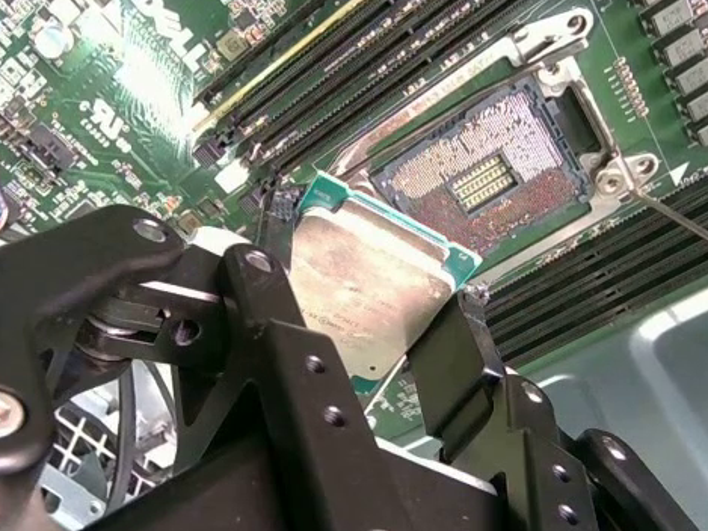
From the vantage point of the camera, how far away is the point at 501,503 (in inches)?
3.65

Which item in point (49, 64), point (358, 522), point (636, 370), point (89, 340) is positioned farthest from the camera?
point (636, 370)

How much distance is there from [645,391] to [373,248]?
0.139 metres

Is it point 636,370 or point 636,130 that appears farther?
point 636,370

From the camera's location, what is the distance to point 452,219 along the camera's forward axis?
0.214 meters

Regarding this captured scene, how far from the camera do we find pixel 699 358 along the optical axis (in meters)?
0.224

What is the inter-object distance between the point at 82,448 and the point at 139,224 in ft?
0.634

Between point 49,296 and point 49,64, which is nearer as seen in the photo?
point 49,296

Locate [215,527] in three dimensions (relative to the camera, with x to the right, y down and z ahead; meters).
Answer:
(-0.015, 0.029, 0.063)

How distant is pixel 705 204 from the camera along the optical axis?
0.216 m

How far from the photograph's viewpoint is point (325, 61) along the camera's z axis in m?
0.184

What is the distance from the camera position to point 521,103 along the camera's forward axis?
19.4 centimetres

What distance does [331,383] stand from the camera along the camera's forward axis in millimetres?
87

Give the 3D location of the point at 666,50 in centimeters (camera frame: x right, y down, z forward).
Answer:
(9.2, -6.3, 18.3)

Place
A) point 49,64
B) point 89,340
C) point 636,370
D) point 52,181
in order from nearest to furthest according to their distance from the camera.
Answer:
point 89,340, point 49,64, point 52,181, point 636,370

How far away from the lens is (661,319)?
241 millimetres

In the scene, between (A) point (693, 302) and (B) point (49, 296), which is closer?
(B) point (49, 296)

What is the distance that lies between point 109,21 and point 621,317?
0.212 meters

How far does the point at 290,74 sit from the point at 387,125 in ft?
0.113

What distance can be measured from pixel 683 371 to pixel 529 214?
0.271ft

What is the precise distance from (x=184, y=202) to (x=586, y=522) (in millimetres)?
166

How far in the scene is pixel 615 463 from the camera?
4.36 inches

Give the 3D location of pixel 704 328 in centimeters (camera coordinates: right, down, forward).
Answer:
(13.3, 2.4, 23.1)
